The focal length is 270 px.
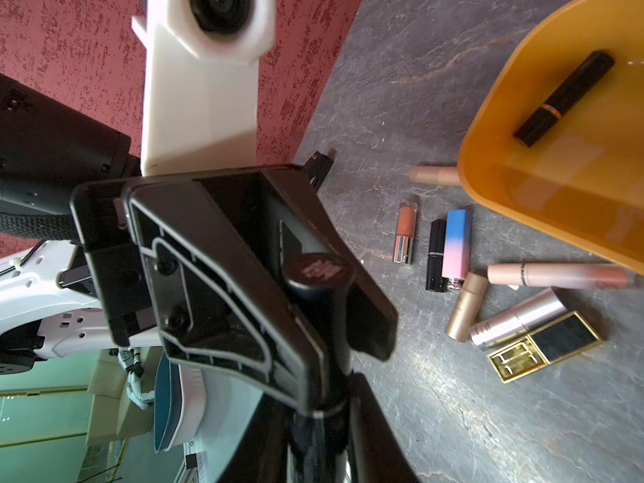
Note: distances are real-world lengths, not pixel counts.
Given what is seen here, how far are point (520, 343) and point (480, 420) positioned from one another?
0.270 ft

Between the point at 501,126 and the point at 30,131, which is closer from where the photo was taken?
the point at 30,131

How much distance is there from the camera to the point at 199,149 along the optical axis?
115mm

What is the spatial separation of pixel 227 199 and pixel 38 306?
22.6 centimetres

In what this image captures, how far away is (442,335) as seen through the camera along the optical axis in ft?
0.988

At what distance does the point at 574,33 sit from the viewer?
225mm

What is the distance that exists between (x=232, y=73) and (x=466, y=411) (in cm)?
32.2

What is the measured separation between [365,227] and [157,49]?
35.7cm

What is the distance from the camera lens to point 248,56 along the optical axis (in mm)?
98

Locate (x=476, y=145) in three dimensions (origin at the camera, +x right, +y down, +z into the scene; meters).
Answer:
(0.144, -0.084, 0.257)

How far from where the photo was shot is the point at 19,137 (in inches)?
4.69

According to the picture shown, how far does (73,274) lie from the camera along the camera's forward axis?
7.65 inches

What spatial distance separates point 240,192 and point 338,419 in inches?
3.30

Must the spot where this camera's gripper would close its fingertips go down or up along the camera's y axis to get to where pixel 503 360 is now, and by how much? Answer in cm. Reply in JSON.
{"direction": "down", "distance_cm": 4.6}

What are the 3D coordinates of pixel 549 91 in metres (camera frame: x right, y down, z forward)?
(0.216, -0.133, 0.261)

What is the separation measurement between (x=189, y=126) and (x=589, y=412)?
1.041 ft

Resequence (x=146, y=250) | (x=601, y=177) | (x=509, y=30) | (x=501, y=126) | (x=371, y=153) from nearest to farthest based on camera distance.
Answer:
(x=146, y=250)
(x=601, y=177)
(x=501, y=126)
(x=509, y=30)
(x=371, y=153)

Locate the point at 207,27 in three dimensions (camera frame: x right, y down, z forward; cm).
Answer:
(-3.8, -6.6, 8.7)

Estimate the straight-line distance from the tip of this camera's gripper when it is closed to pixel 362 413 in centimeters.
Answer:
2.6

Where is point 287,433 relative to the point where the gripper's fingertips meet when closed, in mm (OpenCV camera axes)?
(-8, 1, -20)

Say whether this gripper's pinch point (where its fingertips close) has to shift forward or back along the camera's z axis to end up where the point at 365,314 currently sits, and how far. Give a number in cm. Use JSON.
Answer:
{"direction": "back", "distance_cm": 1.8}

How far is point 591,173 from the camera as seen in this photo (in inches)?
9.08

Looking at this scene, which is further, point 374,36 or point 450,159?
point 374,36

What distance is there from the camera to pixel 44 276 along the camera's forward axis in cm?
20.0

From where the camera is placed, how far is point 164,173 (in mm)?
112

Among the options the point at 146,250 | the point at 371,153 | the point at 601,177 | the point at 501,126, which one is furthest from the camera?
the point at 371,153
